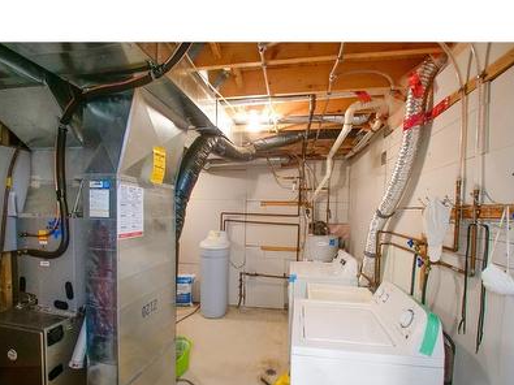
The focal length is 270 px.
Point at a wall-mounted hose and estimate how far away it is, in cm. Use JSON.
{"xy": [401, 163], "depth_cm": 169.2}
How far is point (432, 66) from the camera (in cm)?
150.4
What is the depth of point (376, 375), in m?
1.21
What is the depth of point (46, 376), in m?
1.43
